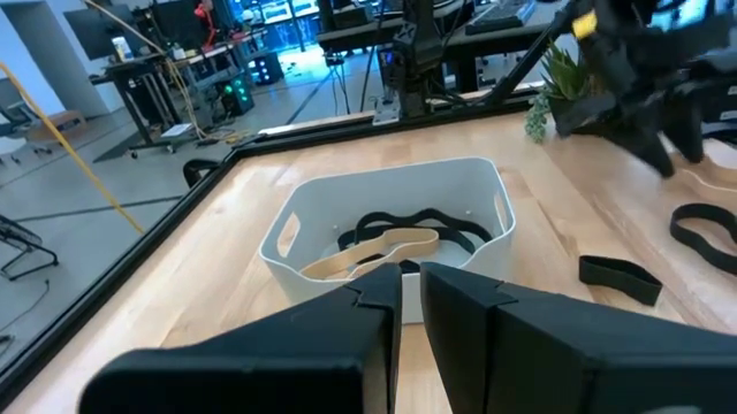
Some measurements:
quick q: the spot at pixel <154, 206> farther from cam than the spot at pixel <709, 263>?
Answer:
yes
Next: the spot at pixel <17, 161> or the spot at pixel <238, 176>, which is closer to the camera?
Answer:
the spot at pixel <238, 176>
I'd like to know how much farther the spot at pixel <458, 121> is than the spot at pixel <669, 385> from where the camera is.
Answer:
25.0 inches
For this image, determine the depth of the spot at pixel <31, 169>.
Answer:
179.6 inches
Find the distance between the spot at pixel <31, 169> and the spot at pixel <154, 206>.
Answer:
121.9 inches
